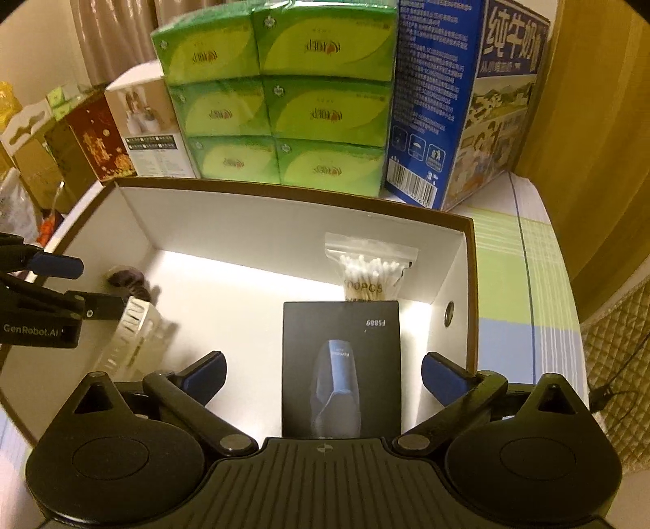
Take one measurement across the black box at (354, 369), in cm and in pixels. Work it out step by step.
Real span ~ 7.7 cm
Opposite edges: (282, 370), (400, 369)
Apparent span = sqrt((400 - 282)**2 + (370 - 369)**2) = 118 px
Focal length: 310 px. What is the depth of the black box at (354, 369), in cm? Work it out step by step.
Depth = focal length * real span / apparent span = 310 * 7.7 / 118 = 20.2 cm
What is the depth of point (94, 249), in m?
0.246
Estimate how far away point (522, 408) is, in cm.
6.1
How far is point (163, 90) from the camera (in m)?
0.282
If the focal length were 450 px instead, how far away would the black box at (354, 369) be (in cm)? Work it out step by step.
Depth = focal length * real span / apparent span = 450 * 7.7 / 118 = 29.4 cm
